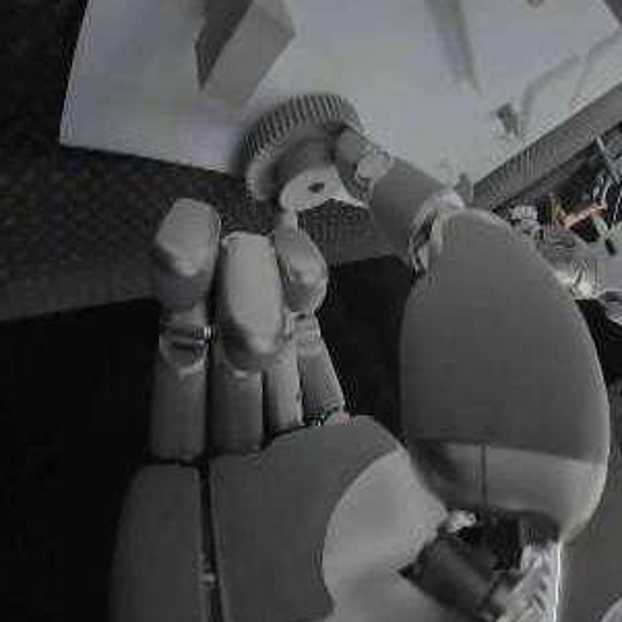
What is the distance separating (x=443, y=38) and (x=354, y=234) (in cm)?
23.3

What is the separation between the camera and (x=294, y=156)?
0.108m

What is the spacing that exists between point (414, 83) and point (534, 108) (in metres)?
0.148

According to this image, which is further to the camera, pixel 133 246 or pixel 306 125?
pixel 133 246

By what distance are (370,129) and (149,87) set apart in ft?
0.362

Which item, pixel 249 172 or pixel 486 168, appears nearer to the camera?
pixel 249 172

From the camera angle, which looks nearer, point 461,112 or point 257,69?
point 257,69

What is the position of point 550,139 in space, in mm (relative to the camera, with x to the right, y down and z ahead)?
(349, -192, 274)

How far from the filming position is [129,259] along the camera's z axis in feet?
0.532

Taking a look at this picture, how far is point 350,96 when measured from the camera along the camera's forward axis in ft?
0.351

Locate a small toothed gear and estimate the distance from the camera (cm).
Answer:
(292,149), 10.8 cm

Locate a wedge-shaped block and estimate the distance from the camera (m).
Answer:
(240, 17), 0.041 m

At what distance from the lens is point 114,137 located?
0.080 meters

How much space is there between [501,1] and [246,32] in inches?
3.69

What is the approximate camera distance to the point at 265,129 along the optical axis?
0.328ft

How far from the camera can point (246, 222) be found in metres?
0.185

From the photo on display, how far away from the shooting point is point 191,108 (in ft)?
0.279

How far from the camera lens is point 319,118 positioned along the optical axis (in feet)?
0.319

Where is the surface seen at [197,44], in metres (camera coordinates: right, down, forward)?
(-0.031, -0.052, 0.054)
